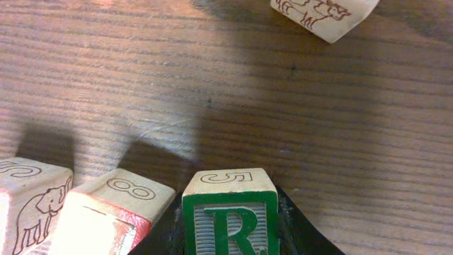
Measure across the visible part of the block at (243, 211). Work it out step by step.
True size ≈ 2.9 cm
Endpoints: (184, 213), (277, 211)
Size in pixels = √((277 - 184)² + (213 - 211)²) = 93 px
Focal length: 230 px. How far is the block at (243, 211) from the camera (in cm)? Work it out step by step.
Distance = focal length × true size / size in pixels = 230 × 2.9 / 93 = 7.2 cm
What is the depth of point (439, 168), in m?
0.095
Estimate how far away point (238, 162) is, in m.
0.101
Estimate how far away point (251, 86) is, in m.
0.099
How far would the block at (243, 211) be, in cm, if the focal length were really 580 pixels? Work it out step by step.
Distance = focal length × true size / size in pixels = 580 × 2.9 / 93 = 18.1 cm
